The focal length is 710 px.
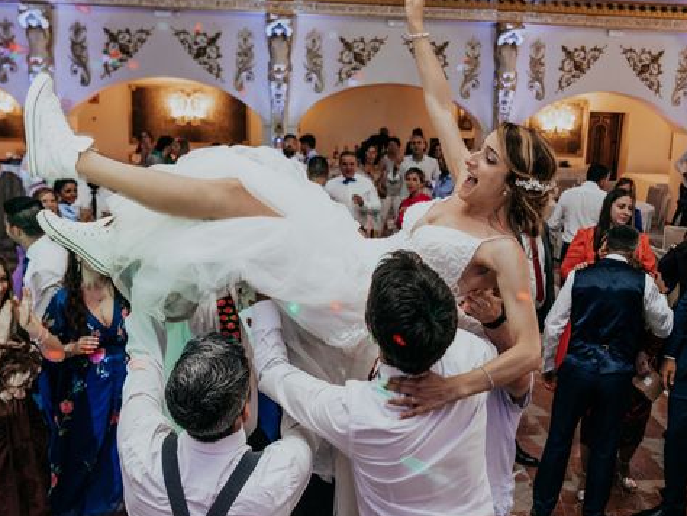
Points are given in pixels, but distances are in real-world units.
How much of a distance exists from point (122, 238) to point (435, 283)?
68cm

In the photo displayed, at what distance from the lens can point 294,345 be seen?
5.70 ft

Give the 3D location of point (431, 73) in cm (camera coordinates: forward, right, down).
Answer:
(225, 28, -59)

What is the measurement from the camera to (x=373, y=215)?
667 cm

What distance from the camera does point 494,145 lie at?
6.28 ft

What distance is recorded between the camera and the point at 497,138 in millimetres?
1920

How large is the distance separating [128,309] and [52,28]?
8.03 metres

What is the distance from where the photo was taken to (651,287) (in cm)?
333

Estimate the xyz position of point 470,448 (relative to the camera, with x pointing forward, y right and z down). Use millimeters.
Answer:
(1608, 285, 427)

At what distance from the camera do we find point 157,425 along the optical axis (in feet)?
5.32

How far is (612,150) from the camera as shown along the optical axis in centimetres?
1454

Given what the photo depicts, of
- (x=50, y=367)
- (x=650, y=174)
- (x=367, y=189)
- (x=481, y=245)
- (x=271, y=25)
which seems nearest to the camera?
(x=481, y=245)

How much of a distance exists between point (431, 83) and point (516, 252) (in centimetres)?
68

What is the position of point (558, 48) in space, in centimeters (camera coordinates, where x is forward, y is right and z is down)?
(1043, 322, -313)

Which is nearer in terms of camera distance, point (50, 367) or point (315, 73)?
point (50, 367)

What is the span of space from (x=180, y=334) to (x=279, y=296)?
0.37m

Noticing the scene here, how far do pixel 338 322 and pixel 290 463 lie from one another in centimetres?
32

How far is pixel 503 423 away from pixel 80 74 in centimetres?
958

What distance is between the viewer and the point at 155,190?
1.44 metres

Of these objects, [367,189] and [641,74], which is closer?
[367,189]

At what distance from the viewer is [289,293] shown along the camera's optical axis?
59.8 inches

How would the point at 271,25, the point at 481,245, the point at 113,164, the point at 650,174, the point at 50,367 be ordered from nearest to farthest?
the point at 113,164 → the point at 481,245 → the point at 50,367 → the point at 271,25 → the point at 650,174

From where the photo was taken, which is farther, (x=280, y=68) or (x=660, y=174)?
(x=660, y=174)
